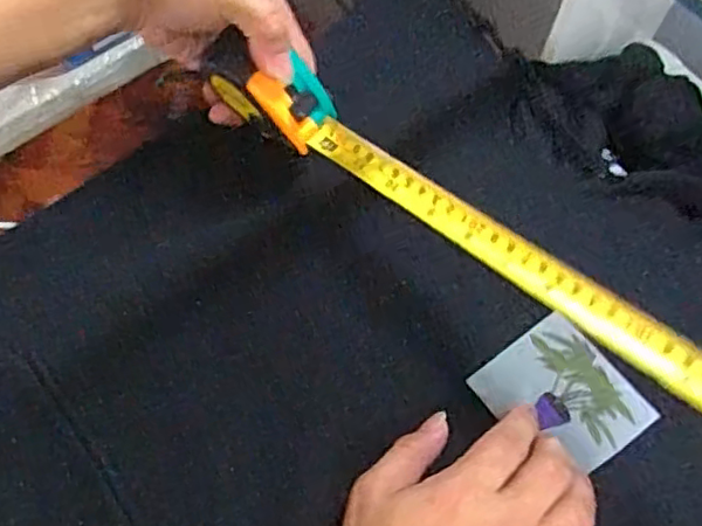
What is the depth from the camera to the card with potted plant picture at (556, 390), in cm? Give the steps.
Opposite edges: (509, 344), (616, 455)
Actual size parallel to the image plane ≈ 9.1 cm
Apparent size = √((616 - 509)² + (455 - 344)²) = 154 px
Focal length ≈ 710 px
Depth = focal length × actual size / apparent size = 710 × 9.1 / 154 = 42.0 cm
